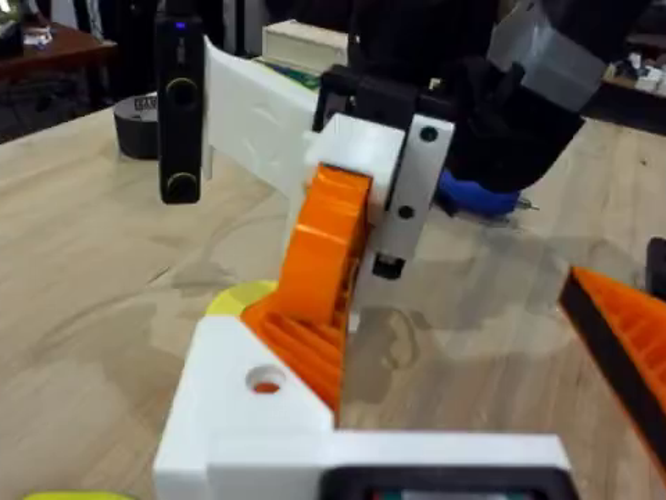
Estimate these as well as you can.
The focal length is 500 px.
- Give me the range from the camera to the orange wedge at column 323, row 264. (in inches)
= 5.9
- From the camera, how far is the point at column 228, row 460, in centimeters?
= 8.3
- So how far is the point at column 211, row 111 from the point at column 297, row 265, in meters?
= 0.176
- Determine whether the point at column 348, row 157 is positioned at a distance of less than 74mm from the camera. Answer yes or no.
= no
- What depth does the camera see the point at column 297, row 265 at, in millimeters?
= 153
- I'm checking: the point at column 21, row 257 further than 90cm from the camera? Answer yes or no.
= no
